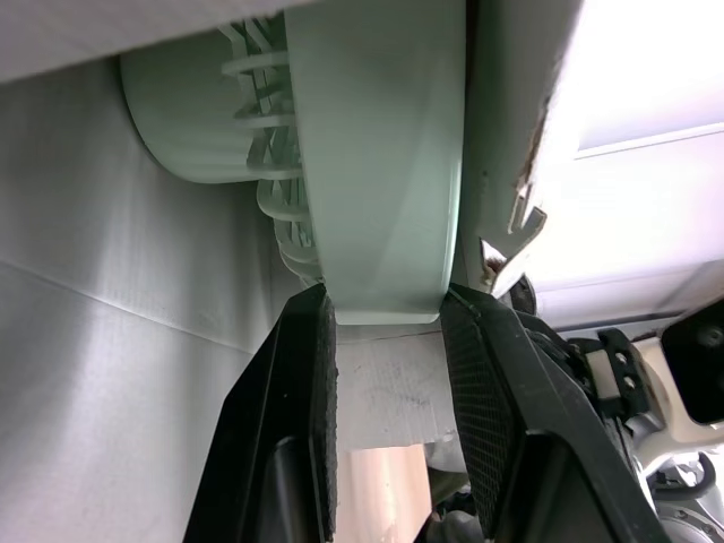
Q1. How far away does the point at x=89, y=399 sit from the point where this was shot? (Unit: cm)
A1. Depth: 10 cm.

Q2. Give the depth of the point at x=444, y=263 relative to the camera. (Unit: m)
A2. 0.08 m or so.

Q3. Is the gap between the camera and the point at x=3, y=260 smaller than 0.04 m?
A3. no

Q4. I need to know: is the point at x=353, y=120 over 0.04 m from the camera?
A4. yes

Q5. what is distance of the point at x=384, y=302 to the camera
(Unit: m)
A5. Approximately 0.09 m.

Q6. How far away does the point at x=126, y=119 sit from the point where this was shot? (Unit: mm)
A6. 119 mm, roughly.

